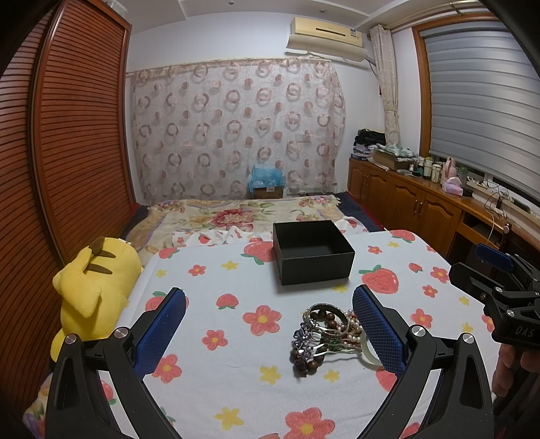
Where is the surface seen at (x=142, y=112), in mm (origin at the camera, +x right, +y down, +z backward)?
(-1345, -1237, -1626)

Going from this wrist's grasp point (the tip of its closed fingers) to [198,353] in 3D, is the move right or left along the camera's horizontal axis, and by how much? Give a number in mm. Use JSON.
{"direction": "left", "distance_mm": 94}

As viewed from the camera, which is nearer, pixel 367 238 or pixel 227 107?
pixel 367 238

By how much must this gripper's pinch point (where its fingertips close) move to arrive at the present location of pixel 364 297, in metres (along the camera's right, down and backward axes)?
(0.049, 0.000, 0.035)

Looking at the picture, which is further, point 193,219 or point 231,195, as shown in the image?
point 231,195

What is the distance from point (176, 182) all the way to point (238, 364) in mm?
2187

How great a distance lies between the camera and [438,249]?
1101 millimetres

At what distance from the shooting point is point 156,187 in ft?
6.68

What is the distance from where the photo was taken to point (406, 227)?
143.9cm

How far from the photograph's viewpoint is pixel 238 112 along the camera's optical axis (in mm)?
1856

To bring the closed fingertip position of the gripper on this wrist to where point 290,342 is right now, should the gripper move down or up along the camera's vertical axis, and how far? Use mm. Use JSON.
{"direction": "down", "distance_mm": 116}

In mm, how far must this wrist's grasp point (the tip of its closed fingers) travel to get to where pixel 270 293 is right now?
213

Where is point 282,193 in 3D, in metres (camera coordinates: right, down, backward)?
(0.145, -0.398, -2.253)

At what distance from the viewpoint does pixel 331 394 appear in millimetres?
175

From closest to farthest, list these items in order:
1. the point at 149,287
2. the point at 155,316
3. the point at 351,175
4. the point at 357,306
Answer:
the point at 155,316 → the point at 357,306 → the point at 149,287 → the point at 351,175

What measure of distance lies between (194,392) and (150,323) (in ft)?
0.61

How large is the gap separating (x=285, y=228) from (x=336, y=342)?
258mm

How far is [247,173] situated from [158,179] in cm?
99.4

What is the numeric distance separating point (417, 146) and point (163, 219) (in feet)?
7.54

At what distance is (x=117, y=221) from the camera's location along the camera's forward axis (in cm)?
95.0

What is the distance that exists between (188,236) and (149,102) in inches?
67.20

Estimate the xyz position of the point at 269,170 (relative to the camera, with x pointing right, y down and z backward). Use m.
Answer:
(-0.007, -0.637, -2.160)

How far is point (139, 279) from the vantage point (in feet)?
1.15

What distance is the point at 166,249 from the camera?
45.0cm

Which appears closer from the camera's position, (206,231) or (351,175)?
(206,231)

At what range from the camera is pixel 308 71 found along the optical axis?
1.71 metres

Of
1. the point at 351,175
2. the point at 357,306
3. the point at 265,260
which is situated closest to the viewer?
the point at 357,306
